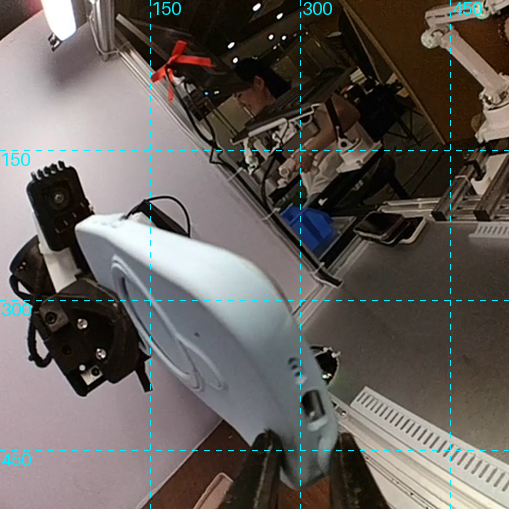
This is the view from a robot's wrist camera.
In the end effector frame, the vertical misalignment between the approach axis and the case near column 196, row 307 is 5cm up.
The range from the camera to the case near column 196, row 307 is 7cm.
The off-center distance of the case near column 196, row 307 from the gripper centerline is 2cm to the left.
